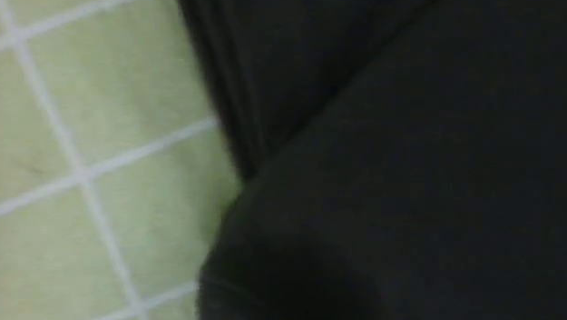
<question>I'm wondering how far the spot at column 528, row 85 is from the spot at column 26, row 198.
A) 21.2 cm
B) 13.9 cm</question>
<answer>B) 13.9 cm</answer>
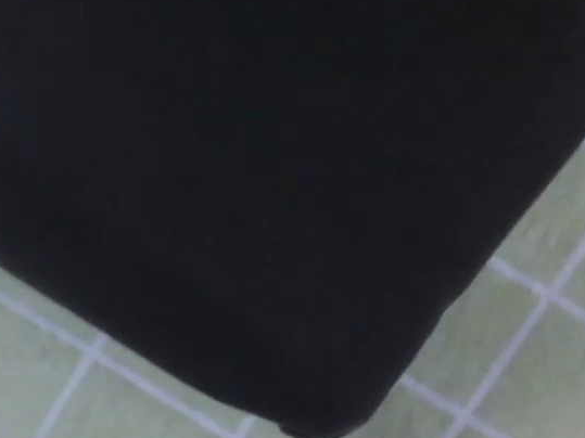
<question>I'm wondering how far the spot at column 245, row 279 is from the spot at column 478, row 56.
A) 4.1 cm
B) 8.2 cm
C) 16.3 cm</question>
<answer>B) 8.2 cm</answer>
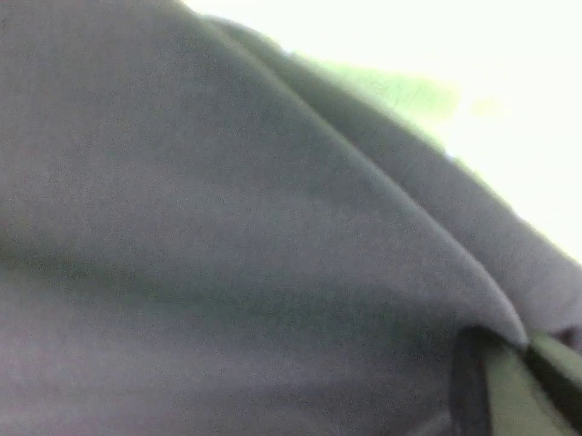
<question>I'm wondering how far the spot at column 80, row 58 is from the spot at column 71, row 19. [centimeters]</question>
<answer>0.9 cm</answer>
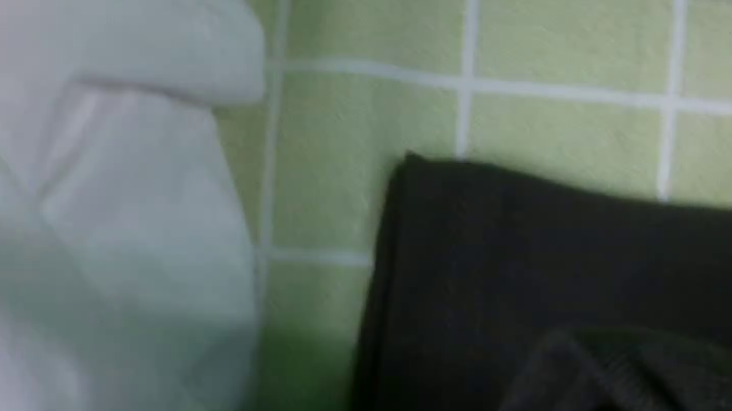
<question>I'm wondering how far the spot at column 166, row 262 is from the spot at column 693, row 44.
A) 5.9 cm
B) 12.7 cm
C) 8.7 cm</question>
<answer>B) 12.7 cm</answer>
